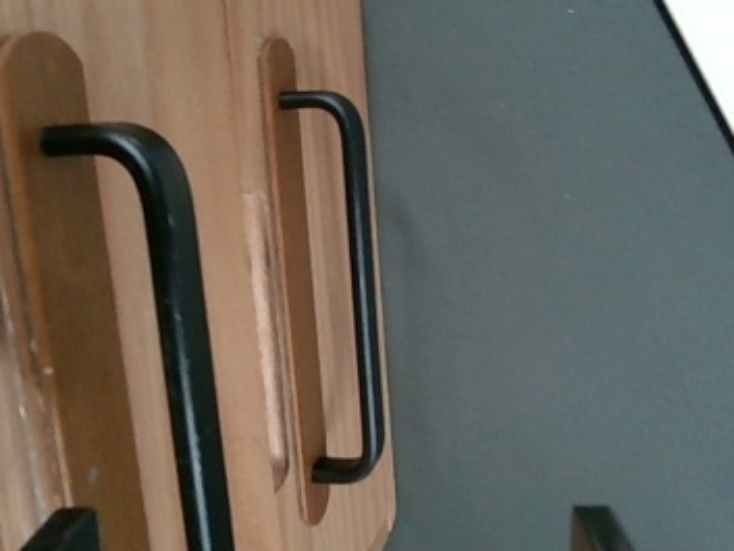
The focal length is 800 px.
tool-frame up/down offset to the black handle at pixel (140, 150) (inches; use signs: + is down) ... -2.8
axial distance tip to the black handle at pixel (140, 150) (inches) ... 1.2
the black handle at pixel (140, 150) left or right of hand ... left
